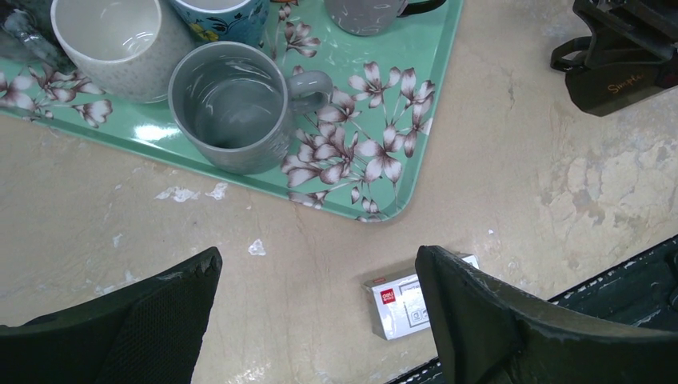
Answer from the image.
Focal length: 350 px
the floral tray at x=347, y=172 side relative to gripper (left/right): right
closest to claw, the small box at x=399, y=314 or the mug at x=233, y=106: the small box
fingertips to the floral tray at x=347, y=172 along approach axis: 179 millimeters
